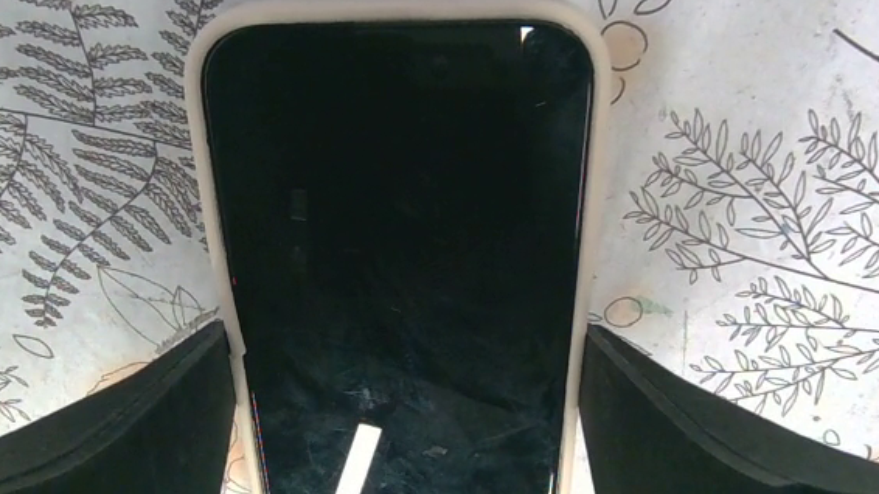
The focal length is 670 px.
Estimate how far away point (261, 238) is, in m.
0.136
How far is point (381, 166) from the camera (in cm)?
13.0
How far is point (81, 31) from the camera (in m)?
0.123
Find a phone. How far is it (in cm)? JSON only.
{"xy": [396, 117], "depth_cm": 12.6}
